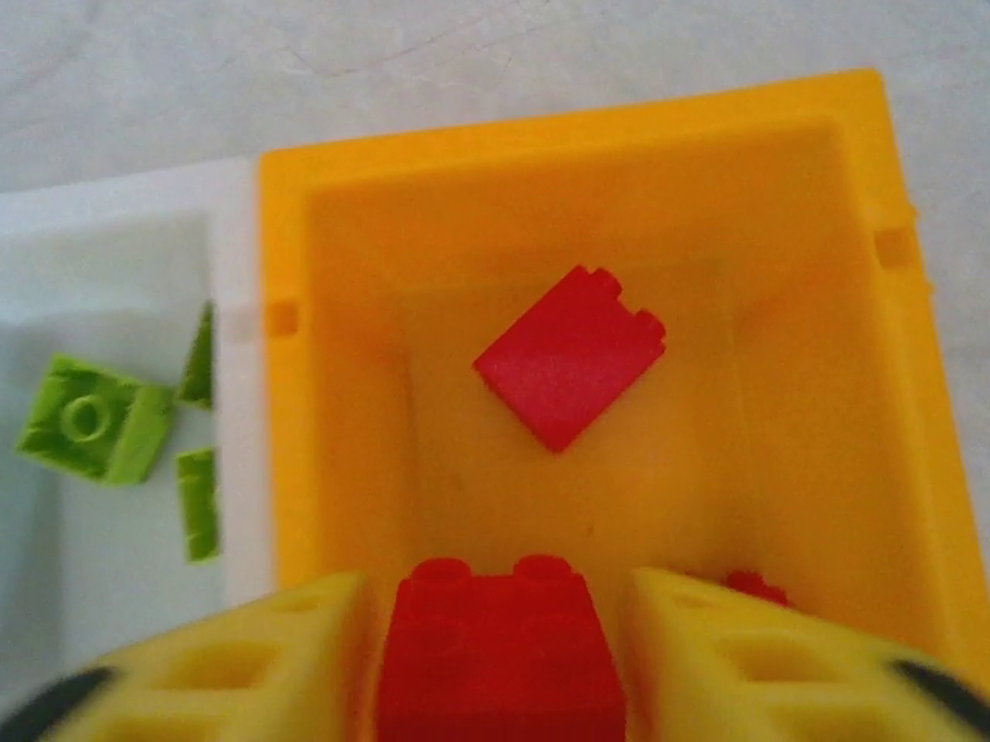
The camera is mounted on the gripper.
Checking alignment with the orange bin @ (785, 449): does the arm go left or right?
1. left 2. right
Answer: 2.
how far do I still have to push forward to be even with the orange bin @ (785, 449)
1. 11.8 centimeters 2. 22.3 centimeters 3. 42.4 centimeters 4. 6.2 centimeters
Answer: 4.
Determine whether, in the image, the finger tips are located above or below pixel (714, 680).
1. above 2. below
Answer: 1.
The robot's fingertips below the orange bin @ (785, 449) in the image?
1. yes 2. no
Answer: 1.
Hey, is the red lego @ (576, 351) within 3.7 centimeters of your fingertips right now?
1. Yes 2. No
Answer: 2.
